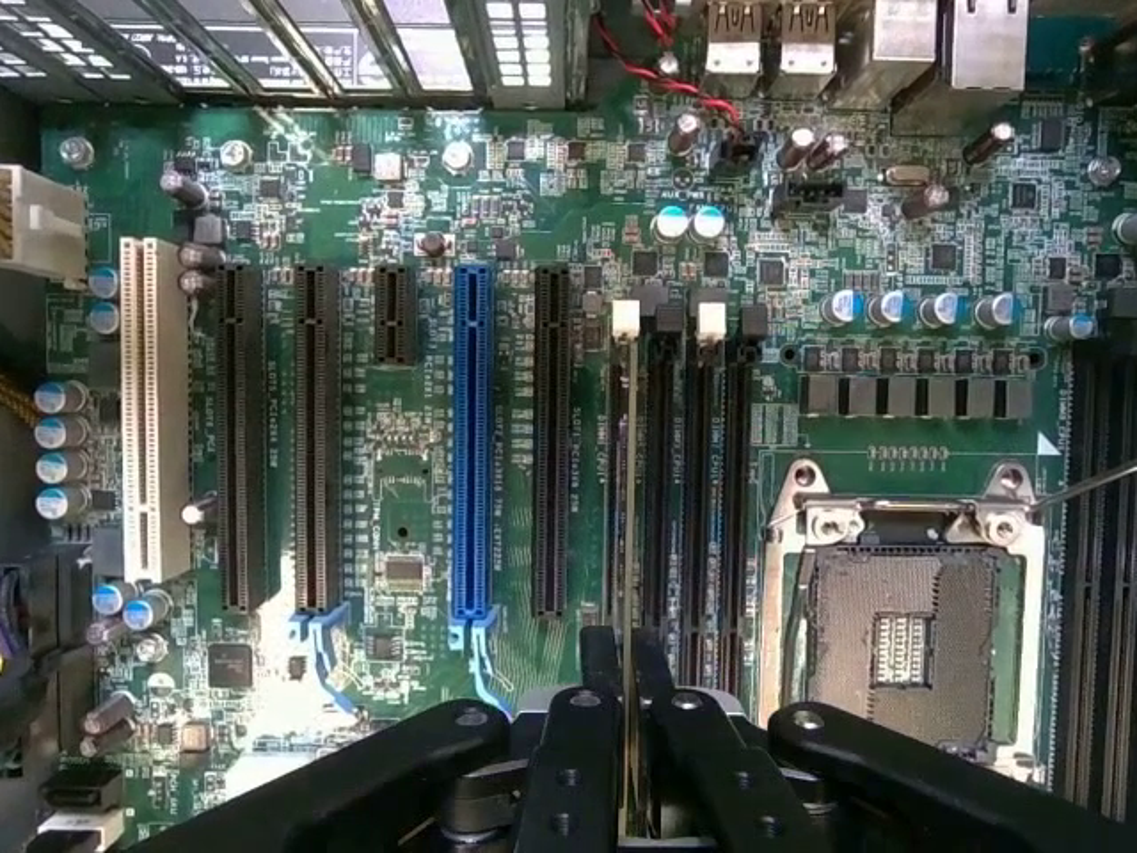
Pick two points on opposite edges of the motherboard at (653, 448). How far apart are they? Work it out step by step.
Actual span ~ 26.8 cm
Endpoints: (51, 475), (1068, 430)
Span in the image = sqrt((1068 - 51)**2 + (475 - 430)**2) = 1018 px
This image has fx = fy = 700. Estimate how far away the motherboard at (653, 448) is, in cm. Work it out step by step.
Depth = focal length * actual span / span in the image = 700 * 26.8 / 1018 = 18.4 cm
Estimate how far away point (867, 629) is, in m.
0.187
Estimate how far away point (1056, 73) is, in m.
0.179
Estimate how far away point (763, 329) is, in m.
0.167
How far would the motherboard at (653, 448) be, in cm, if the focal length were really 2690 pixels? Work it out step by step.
Depth = focal length * actual span / span in the image = 2690 * 26.8 / 1018 = 70.8 cm
